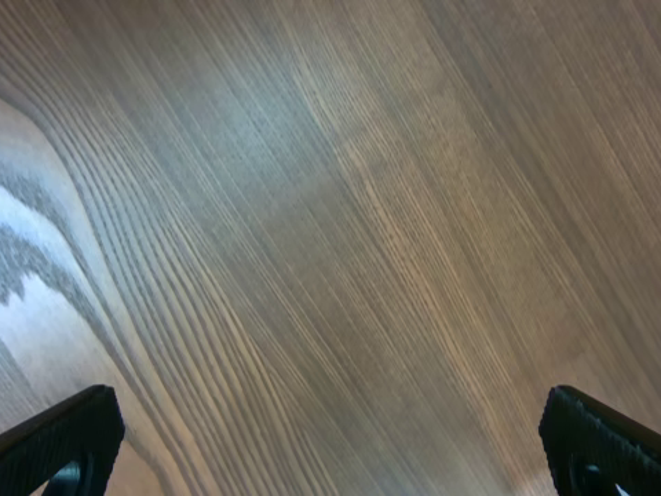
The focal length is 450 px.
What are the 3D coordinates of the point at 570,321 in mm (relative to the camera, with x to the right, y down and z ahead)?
(188, 57, 344)

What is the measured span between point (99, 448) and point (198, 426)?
25.8cm

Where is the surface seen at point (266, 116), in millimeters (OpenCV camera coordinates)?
(-45, -94, 319)

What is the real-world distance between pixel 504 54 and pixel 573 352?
0.235m

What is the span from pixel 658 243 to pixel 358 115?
25.8 cm

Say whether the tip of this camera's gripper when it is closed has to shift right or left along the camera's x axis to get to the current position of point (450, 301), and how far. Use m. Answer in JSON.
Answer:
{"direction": "right", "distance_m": 0.090}

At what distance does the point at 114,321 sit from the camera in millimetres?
317

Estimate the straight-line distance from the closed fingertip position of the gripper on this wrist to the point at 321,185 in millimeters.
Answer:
242

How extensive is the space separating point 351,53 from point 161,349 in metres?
0.252

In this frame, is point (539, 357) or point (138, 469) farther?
point (539, 357)

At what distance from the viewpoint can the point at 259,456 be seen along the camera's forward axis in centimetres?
32.9

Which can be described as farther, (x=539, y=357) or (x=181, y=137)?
(x=539, y=357)

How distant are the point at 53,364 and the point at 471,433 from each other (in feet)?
1.022

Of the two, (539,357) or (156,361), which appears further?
(539,357)

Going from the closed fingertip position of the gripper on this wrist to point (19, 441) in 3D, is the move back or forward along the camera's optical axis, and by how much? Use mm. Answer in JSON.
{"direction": "back", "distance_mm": 27}

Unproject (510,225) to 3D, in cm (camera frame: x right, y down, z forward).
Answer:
(13.6, -1.7, 33.7)

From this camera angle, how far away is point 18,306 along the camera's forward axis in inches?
12.24

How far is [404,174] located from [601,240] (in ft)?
0.540

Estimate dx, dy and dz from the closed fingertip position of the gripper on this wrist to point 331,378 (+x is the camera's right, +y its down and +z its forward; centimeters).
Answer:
(0.0, 6.2, 23.6)

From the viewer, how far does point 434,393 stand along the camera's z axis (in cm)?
33.8

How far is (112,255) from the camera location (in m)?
0.314

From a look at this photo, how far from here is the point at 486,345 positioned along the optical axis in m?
0.340

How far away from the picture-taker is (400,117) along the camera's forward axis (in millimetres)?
327

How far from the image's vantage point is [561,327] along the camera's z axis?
34.4 centimetres

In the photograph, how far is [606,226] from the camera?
34.3 centimetres
